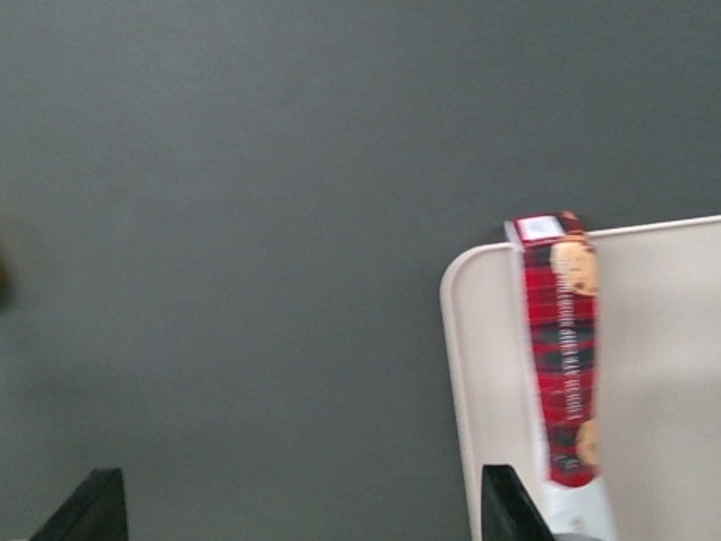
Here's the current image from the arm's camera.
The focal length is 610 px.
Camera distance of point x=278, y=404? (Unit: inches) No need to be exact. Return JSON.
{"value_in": 18}
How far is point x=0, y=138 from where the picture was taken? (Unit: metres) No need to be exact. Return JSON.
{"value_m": 0.46}
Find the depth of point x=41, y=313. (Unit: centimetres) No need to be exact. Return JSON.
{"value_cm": 48}
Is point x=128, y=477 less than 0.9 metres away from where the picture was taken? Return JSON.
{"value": true}
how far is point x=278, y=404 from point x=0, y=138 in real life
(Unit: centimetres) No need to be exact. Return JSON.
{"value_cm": 29}
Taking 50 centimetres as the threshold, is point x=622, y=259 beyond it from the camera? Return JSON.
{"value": false}
